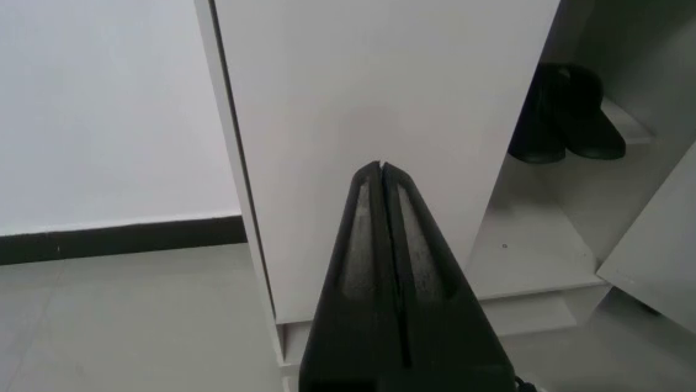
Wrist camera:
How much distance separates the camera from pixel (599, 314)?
about 74.8 centimetres
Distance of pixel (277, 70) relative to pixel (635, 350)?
about 77.7 centimetres
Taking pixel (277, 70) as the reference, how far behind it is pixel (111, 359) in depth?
about 36.7 centimetres
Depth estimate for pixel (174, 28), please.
about 53.7 centimetres
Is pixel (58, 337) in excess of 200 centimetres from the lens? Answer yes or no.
no
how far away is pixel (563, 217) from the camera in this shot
about 70.5 centimetres
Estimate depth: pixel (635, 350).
about 70.1 centimetres
